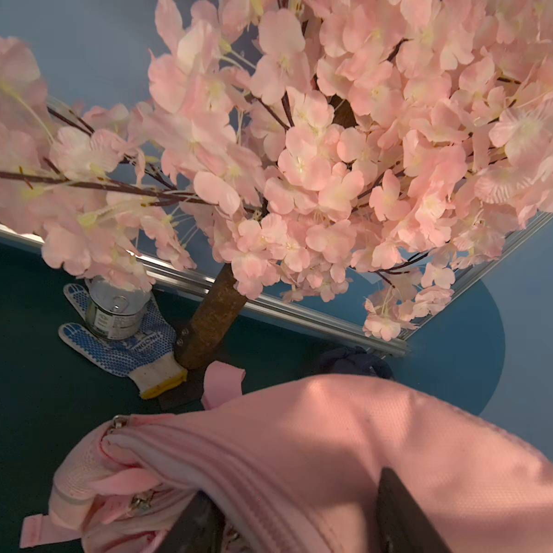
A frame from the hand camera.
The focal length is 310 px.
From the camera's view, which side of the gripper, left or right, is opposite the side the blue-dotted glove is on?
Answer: right
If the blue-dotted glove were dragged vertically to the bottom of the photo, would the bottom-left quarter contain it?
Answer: yes
